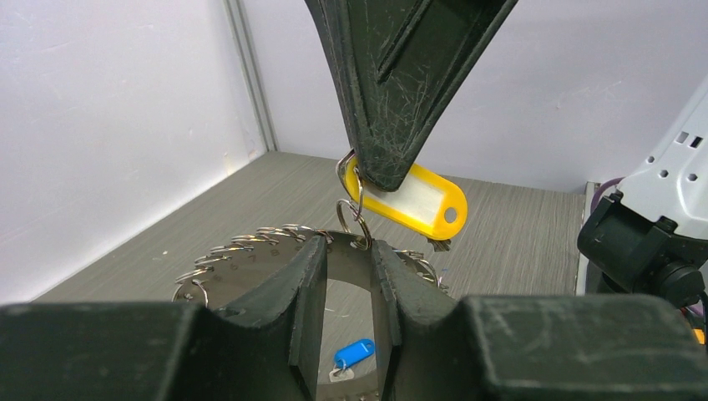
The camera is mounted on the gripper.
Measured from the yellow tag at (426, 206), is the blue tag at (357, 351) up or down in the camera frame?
down
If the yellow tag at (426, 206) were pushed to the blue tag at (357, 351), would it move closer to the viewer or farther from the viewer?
farther
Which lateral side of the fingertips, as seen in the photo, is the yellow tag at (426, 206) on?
right
